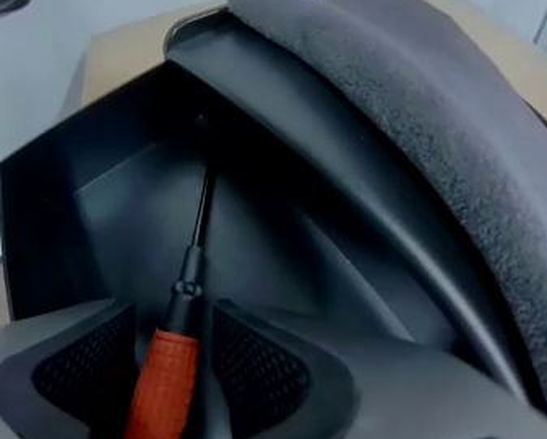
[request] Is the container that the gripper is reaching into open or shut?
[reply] Open
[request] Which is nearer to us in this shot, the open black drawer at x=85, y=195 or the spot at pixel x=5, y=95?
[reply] open black drawer at x=85, y=195
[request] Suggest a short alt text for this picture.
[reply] Gripper at an orange-handled tool in a black container
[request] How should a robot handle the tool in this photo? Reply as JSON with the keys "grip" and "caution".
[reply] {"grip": "Hold it firmly by the orange-red handle", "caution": "Keep the thin tip away from people and avoid scraping it on the sides"}
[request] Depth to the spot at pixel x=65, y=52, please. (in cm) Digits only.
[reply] 26
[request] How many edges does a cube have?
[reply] Twelve
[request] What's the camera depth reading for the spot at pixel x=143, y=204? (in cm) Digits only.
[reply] 13
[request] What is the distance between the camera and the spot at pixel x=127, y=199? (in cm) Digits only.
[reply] 13
